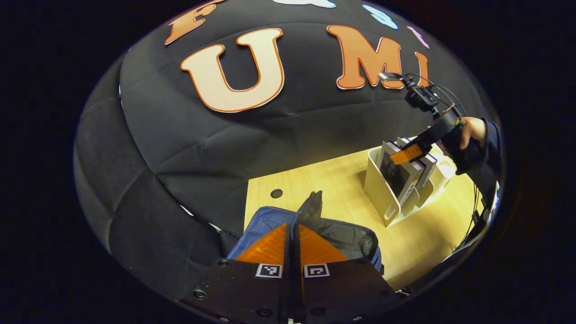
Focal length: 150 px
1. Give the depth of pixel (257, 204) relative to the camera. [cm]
62.3 centimetres
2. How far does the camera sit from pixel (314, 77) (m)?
0.392 metres
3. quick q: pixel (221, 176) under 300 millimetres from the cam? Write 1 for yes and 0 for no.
0
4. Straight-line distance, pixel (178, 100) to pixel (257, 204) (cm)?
59.7 centimetres
